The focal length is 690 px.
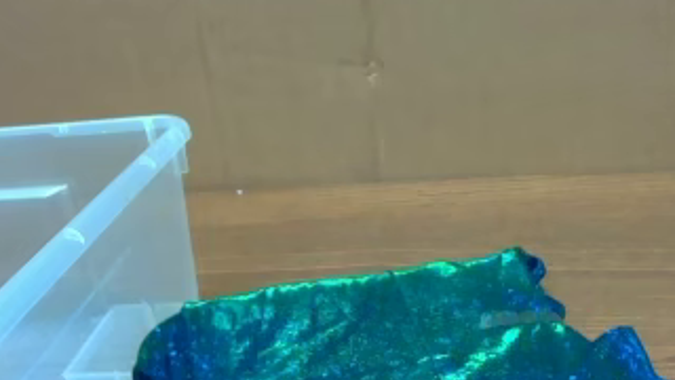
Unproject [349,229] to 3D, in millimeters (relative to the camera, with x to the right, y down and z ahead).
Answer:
(11, 33, 567)

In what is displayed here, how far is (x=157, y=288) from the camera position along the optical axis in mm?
393

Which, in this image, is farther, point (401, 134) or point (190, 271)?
point (401, 134)

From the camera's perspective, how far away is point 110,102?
0.669 meters

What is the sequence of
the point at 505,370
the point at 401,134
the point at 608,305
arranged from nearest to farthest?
the point at 505,370
the point at 608,305
the point at 401,134

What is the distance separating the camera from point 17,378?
0.897 ft

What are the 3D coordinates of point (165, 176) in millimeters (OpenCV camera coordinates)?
(-94, -7, 388)

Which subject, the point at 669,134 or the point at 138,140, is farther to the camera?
the point at 669,134

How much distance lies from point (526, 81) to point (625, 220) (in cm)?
15.1

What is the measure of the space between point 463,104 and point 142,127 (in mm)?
292

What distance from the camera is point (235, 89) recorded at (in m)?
0.642

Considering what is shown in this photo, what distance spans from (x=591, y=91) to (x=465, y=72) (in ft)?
0.359

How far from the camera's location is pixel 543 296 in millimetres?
380

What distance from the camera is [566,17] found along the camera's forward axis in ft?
1.857

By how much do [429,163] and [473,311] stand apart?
11.58 inches

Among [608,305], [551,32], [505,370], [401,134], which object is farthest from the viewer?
[401,134]

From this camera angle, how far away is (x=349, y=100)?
62.6 cm

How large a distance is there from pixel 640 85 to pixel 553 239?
0.567ft

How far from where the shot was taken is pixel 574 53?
0.575m

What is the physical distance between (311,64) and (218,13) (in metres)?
0.091

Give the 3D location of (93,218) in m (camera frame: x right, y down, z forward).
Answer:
(-0.109, 0.013, 0.316)

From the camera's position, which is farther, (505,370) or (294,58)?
(294,58)

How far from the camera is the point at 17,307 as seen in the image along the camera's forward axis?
266 mm
